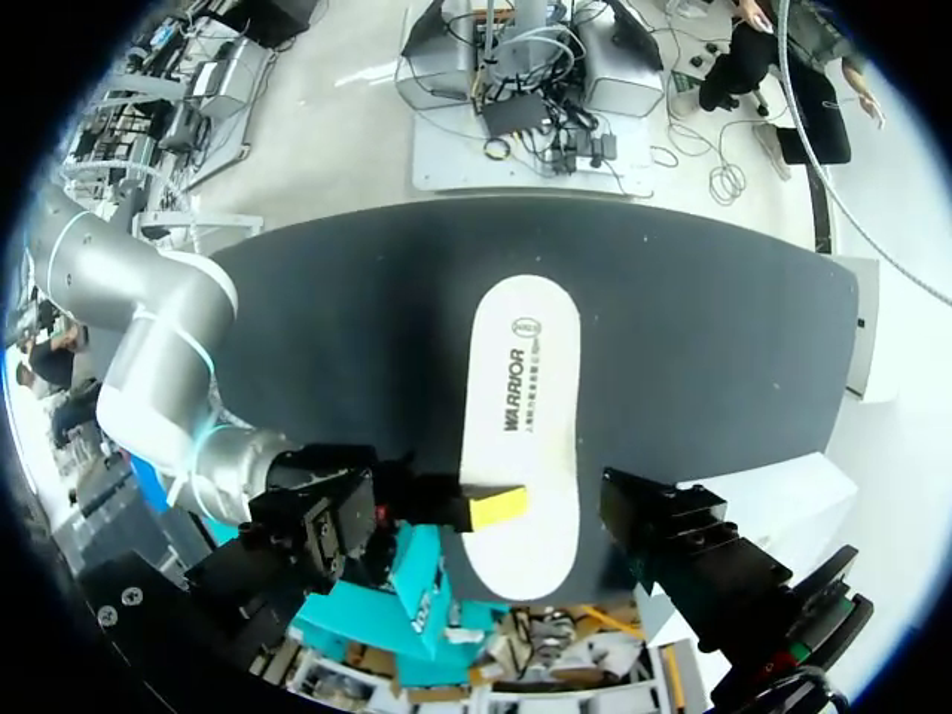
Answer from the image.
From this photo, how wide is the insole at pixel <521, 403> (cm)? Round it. 7 centimetres
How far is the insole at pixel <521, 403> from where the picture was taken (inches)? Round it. 7 inches
